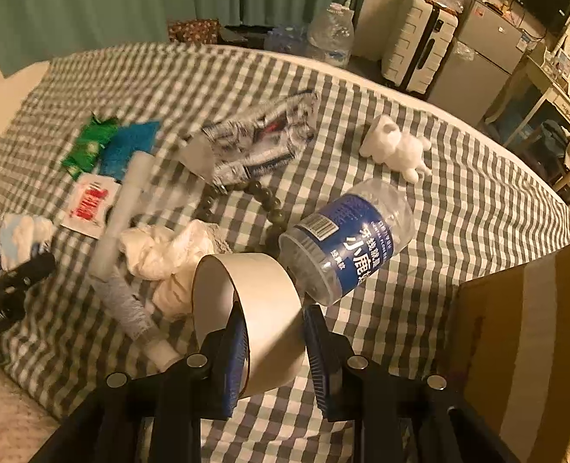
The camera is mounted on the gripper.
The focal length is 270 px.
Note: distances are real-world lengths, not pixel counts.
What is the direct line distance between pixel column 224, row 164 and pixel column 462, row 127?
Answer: About 34.0 centimetres.
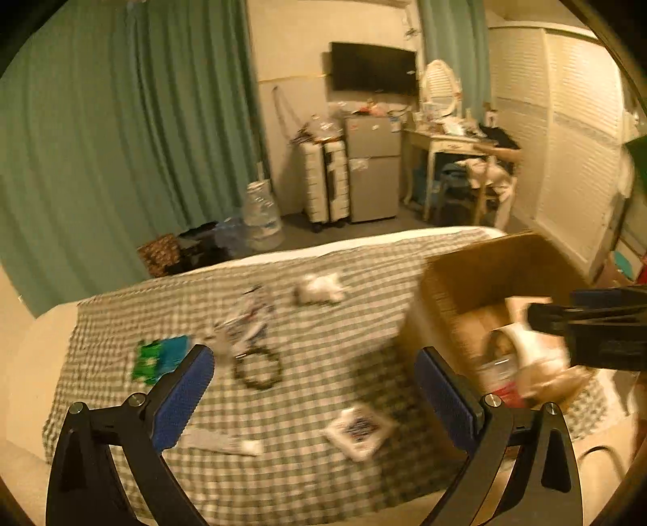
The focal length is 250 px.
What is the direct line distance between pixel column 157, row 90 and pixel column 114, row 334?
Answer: About 177.6 centimetres.
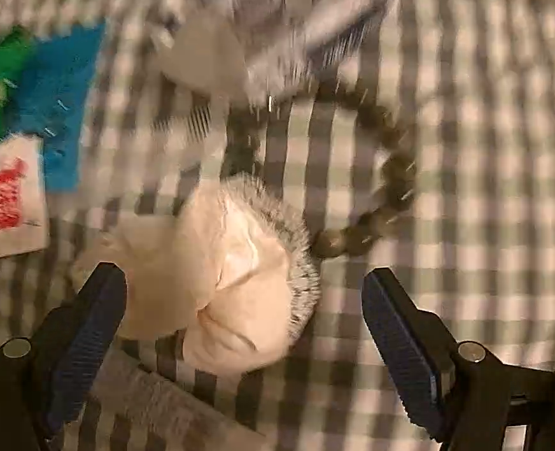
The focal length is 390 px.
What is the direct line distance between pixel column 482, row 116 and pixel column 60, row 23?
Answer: About 22.6 centimetres.
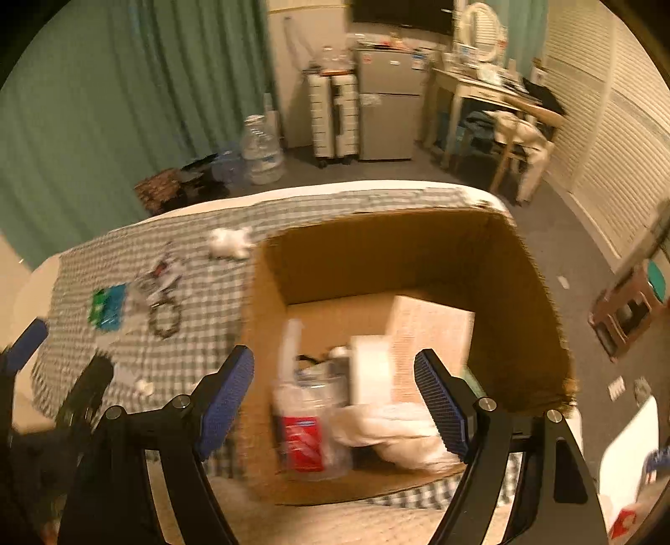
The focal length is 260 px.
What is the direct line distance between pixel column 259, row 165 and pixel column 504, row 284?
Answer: About 149.9 centimetres.
